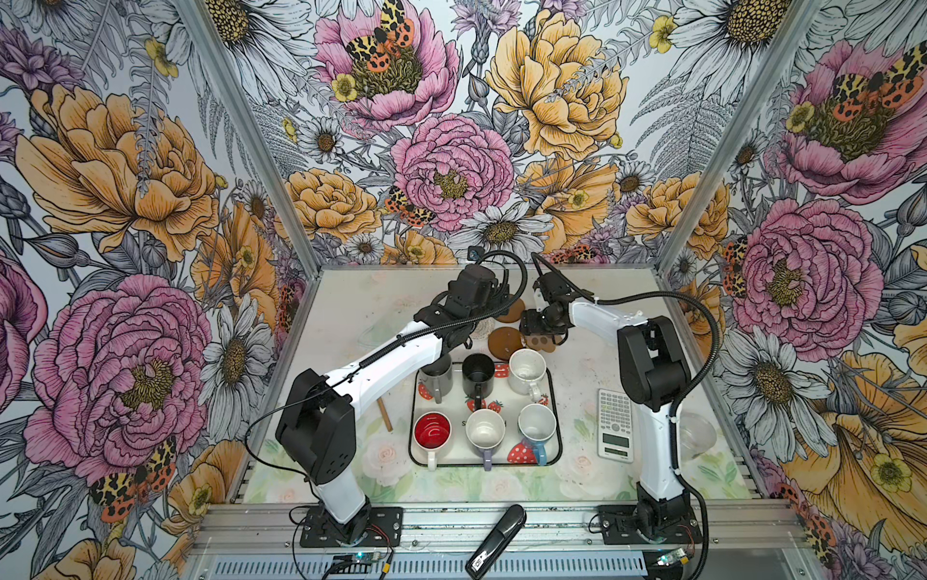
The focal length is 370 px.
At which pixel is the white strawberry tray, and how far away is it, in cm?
(505, 425), 80.2 cm
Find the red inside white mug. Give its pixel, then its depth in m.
(432, 430), 0.860 m
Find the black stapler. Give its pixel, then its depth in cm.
(515, 518), 70.7 cm
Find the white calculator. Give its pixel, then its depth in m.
(615, 432), 0.873 m
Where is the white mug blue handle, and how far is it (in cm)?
(536, 422), 87.2 cm
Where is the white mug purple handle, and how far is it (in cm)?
(484, 428), 87.8 cm
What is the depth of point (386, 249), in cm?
124.4
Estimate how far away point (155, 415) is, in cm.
65.1
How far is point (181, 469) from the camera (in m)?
0.705
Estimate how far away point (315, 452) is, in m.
0.455
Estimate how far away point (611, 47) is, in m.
0.812
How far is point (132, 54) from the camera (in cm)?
61.7
